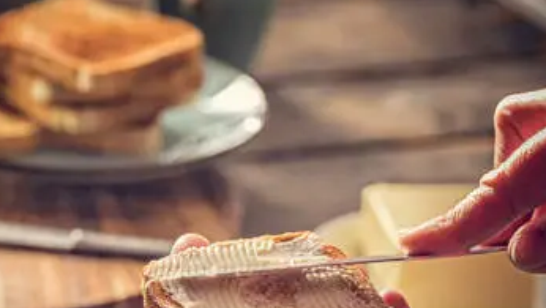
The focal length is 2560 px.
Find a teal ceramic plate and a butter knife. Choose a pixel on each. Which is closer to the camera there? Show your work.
Teal ceramic plate: at (182, 125), depth ≈ 127.5 cm
Butter knife: at (330, 264), depth ≈ 94.7 cm
Depths: 94.7 < 127.5
Answer: butter knife
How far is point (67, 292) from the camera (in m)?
1.110
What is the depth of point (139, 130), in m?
1.234
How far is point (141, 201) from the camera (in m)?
1.221
